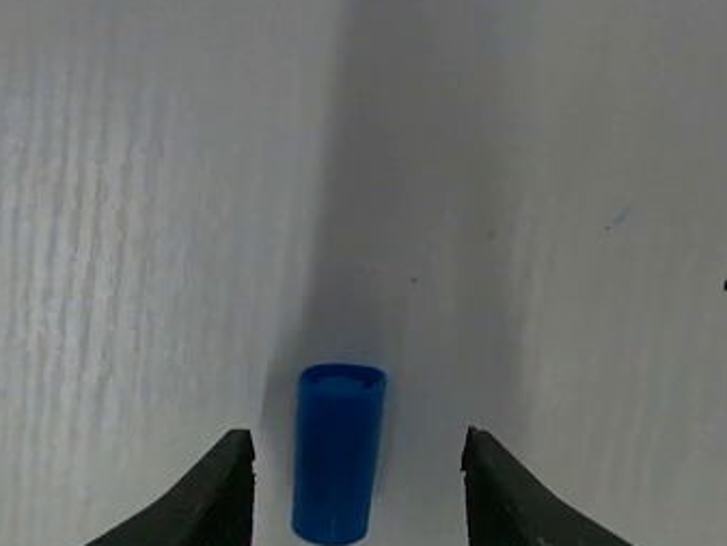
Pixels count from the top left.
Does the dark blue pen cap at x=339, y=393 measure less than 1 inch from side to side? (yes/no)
yes

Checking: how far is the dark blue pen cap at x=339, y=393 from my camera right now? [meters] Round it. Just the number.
0.15

